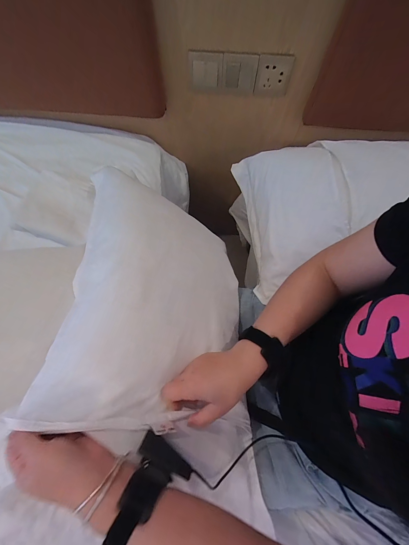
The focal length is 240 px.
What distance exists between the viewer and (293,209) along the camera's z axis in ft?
1.748

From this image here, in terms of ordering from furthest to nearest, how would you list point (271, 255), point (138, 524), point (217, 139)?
point (217, 139), point (271, 255), point (138, 524)

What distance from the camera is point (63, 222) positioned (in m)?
0.647

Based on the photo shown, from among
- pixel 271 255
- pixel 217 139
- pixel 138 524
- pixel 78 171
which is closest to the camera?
pixel 138 524

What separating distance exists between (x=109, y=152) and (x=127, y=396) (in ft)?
2.274

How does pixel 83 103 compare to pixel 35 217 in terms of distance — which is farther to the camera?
pixel 83 103

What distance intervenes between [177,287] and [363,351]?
28.8cm

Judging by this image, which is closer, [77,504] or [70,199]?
[77,504]

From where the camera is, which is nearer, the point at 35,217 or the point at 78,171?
the point at 35,217

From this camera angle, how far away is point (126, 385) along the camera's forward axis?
334 millimetres

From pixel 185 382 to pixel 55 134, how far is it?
2.658 ft

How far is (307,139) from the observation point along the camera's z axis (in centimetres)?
78.9

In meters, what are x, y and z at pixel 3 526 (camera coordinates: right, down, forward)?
(-0.228, 0.287, 0.274)

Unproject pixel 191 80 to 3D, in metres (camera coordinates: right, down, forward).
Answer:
(-0.034, -0.516, 0.650)

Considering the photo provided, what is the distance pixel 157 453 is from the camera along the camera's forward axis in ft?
0.991

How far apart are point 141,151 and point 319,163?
52.2 centimetres

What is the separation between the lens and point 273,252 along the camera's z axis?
1.749ft

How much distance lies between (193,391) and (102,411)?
0.119 meters

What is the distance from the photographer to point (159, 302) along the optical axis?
402 mm

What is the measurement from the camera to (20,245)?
0.648 meters

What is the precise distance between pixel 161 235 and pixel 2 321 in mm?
308

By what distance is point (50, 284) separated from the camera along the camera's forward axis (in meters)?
0.452

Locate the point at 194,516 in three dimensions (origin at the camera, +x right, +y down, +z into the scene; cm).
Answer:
(-1.1, 25.4, 25.3)
